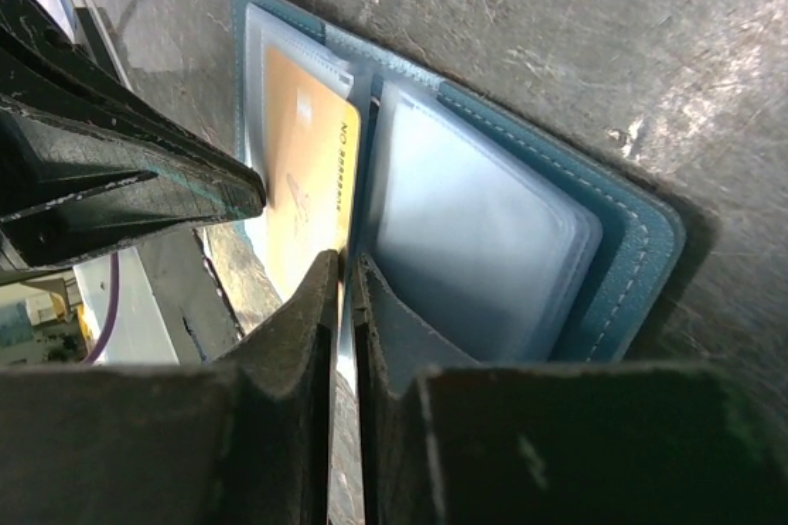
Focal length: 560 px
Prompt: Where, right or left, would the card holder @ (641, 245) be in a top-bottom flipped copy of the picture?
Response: right

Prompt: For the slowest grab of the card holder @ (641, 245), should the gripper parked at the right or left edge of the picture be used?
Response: left

